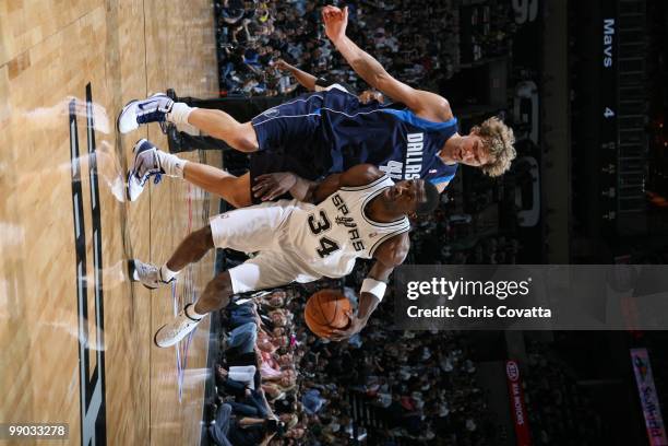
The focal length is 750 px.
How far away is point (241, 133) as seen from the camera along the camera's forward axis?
4.36 m

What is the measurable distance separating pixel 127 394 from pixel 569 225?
989 cm

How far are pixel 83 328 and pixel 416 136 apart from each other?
7.95ft

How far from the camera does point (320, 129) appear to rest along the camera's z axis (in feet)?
15.9

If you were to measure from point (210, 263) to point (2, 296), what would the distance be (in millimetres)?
6117

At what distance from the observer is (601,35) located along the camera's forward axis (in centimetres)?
1232

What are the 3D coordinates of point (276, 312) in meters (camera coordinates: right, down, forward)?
(-0.73, 1.13, 9.46)

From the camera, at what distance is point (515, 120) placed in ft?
41.3

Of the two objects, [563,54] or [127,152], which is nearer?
[127,152]

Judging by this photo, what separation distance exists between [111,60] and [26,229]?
6.04 feet

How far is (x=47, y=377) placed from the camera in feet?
9.29

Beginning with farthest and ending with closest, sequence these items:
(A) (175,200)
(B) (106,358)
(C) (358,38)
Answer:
(C) (358,38) > (A) (175,200) > (B) (106,358)

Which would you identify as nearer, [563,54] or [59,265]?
[59,265]

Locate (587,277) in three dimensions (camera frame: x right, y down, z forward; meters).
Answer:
(3.85, 0.82, 11.31)

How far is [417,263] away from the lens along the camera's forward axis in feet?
37.2

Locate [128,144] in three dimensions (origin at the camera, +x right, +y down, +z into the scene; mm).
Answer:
(-1273, -483, 4613)

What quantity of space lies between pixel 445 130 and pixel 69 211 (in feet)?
8.12

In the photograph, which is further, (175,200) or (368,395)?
(368,395)

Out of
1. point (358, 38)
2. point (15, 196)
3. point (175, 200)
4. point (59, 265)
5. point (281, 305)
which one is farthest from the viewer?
point (358, 38)

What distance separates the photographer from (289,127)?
15.5 feet

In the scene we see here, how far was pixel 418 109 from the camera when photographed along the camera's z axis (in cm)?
471

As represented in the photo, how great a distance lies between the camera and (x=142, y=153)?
4.47m

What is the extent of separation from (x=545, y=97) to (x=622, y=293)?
155 inches
